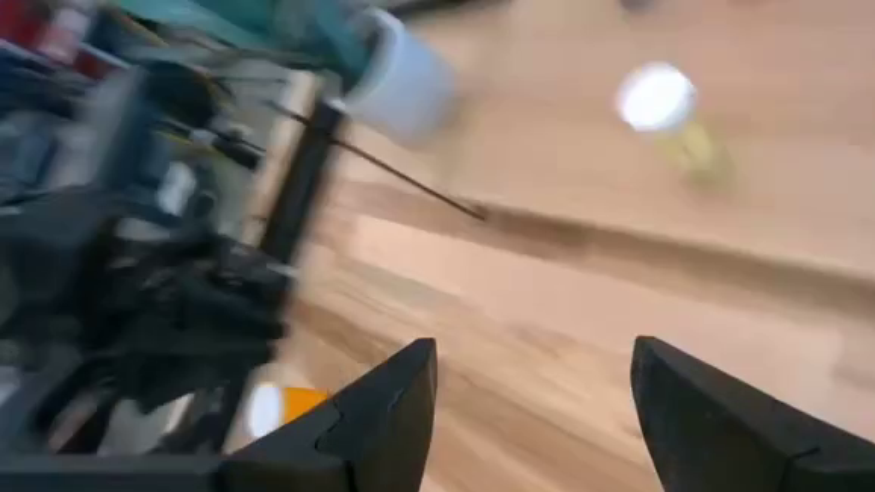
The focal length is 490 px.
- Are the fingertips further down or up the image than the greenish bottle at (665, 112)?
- Down
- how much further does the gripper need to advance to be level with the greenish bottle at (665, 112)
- 10.6 centimeters
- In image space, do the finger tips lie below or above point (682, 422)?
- Above
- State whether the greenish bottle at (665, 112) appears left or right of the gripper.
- Right
